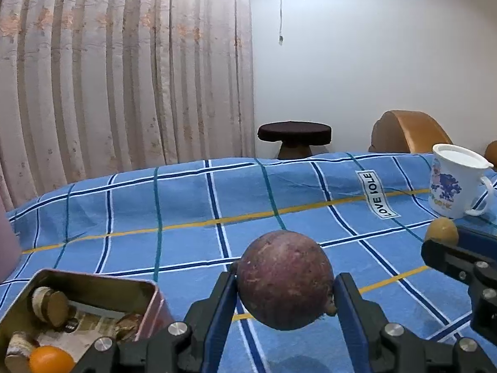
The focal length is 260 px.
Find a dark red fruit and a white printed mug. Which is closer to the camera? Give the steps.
Dark red fruit: at (284, 272), depth ~ 10.4 cm
White printed mug: at (458, 169), depth ~ 30.6 cm
Depths: 10.4 < 30.6
Closer to the camera: dark red fruit
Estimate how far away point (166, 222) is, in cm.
32.0
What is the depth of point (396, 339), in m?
0.068
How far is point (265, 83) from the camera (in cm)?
235.2
